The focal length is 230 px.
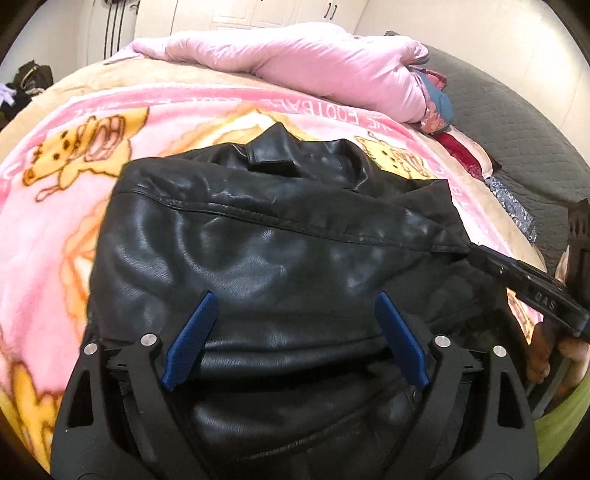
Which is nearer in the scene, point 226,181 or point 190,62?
point 226,181

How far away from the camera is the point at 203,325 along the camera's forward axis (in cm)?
9.1

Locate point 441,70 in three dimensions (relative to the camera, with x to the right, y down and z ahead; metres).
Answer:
(1.000, -1.118, 0.981)

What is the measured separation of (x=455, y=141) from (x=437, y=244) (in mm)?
978

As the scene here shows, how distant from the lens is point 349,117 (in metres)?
0.49

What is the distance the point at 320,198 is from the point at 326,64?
0.62 m

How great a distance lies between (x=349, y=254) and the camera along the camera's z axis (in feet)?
0.58

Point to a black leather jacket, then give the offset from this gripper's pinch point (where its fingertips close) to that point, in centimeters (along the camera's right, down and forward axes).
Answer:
(258, 236), offset (-2.5, -3.4, 2.8)

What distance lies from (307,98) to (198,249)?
0.47 meters

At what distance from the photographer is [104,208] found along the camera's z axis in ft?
0.55

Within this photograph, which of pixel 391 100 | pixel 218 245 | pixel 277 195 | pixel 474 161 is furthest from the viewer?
pixel 474 161

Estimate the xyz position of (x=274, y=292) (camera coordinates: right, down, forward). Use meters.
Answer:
(-0.012, 0.036, 0.138)

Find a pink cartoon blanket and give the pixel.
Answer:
(55, 207)

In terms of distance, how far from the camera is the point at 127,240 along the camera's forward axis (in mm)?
117

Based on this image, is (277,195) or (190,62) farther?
(190,62)

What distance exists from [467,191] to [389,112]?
422 millimetres

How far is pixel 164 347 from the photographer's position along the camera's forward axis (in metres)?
0.07

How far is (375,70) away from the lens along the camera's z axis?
1.814 ft

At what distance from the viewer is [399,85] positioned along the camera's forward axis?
615 millimetres
